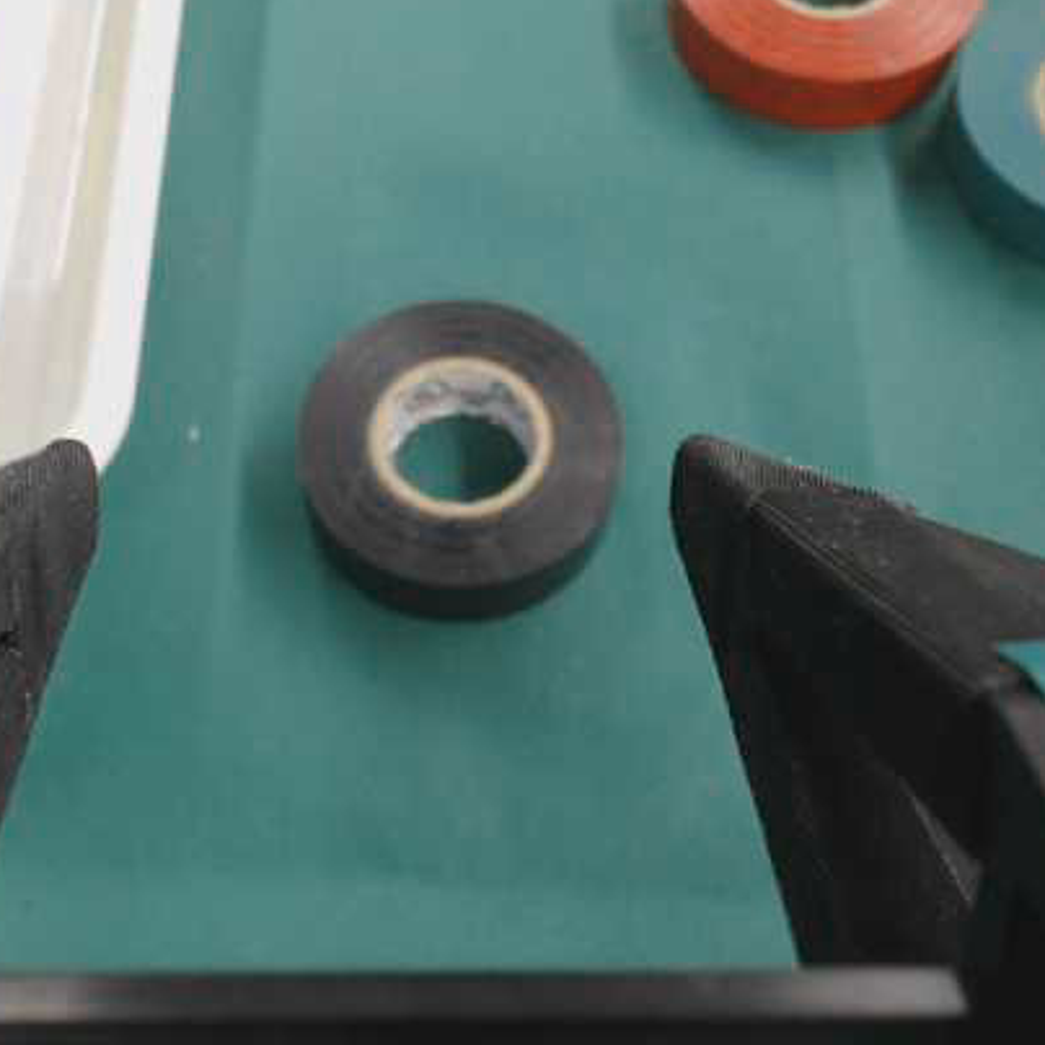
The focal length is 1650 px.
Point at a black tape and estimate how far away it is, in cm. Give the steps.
Pixel: (433, 560)
Edge pixels: (298, 460), (622, 460)
Span in the image = 622 - 298 = 324 px
Actual span ~ 6.5 cm
Depth = focal length * actual span / span in the image = 1650 * 6.5 / 324 = 33.1 cm
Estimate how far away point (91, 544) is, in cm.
16.4
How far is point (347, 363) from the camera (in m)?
0.344
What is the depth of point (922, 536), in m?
0.126
